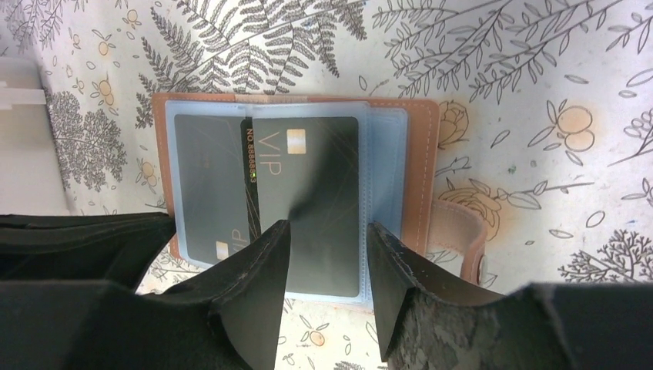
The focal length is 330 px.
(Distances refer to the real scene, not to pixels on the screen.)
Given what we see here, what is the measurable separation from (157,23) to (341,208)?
0.15 metres

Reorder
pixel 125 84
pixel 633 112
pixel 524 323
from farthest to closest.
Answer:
pixel 125 84 → pixel 633 112 → pixel 524 323

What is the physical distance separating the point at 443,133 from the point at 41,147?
0.917 feet

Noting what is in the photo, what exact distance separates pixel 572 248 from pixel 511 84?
67 millimetres

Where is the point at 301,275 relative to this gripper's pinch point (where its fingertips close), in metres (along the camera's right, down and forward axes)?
(-0.013, 0.025, 0.018)

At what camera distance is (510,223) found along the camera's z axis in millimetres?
134

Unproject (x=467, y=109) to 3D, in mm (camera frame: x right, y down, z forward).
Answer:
(55, -31, 132)

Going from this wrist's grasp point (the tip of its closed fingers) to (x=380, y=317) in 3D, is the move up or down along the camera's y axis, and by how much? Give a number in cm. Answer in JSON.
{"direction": "down", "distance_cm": 2.3}

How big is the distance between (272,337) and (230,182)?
3.59 inches

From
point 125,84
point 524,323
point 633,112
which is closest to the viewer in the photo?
point 524,323

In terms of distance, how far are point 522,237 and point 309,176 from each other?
0.305 ft

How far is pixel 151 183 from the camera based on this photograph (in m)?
0.22

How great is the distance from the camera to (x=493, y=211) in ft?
0.45

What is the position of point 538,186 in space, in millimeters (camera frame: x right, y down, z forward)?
(81, -1, 127)

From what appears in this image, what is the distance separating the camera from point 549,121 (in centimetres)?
12.1

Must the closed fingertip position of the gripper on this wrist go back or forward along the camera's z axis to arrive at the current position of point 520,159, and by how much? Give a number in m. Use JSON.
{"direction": "back", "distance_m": 0.022}

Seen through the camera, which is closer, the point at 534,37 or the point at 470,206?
the point at 534,37

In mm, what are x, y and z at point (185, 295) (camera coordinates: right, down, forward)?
(-29, 21, 66)

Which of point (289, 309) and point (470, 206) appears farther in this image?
point (289, 309)

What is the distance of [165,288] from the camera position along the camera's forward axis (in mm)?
235

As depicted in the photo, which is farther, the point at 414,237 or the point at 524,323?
the point at 414,237

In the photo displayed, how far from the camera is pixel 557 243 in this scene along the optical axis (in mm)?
129

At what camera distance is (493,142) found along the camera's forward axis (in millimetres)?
130

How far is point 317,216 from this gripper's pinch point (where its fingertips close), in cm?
1.0

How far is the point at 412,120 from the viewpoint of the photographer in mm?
136

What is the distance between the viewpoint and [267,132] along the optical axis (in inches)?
6.13

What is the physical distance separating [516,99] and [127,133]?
0.22 m
